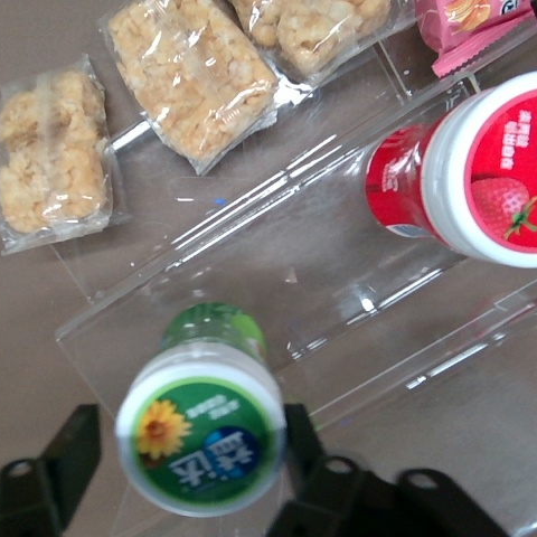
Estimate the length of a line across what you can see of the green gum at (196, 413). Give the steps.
Actual span ≈ 5.4 cm
Edges: (118, 440), (277, 387)
Apparent span = √((277 - 118)² + (440 - 387)²) = 168 px
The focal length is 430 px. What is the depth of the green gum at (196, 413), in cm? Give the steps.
Distance from the camera = focal length · actual span / apparent span = 430 · 5.4 / 168 = 13.8 cm
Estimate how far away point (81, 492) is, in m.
0.126
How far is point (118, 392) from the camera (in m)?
0.315
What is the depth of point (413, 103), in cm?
24.2
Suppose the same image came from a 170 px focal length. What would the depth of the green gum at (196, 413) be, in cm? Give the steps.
Distance from the camera = focal length · actual span / apparent span = 170 · 5.4 / 168 = 5.5 cm
